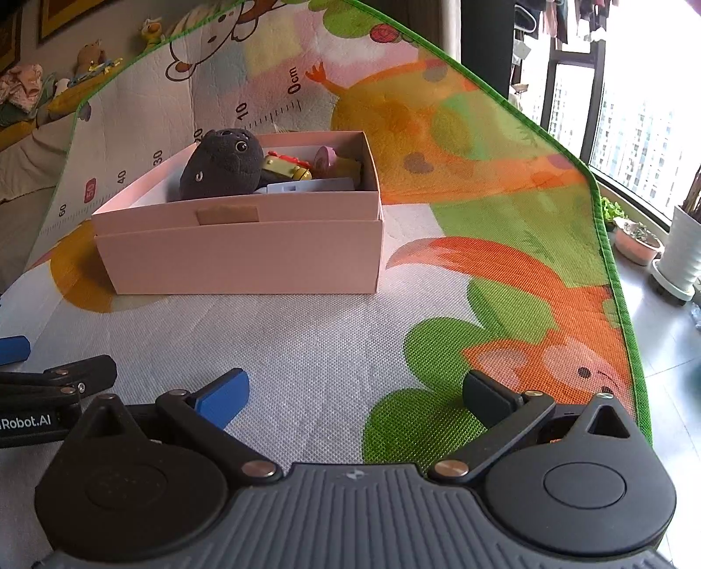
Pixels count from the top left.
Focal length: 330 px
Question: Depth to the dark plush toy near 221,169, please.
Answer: In camera coordinates, the dark plush toy near 221,169 has a depth of 23.8 centimetres.

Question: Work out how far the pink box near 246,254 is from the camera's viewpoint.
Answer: The pink box near 246,254 has a depth from the camera of 18.6 centimetres.

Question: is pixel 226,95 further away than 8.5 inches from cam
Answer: Yep.

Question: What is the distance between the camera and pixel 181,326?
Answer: In camera coordinates, pixel 181,326 has a depth of 18.3 centimetres.

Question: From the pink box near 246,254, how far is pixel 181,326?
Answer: distance from the pink box near 246,254 to pixel 181,326 is roughly 6.1 centimetres

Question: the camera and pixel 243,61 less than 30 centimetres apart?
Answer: Nope.

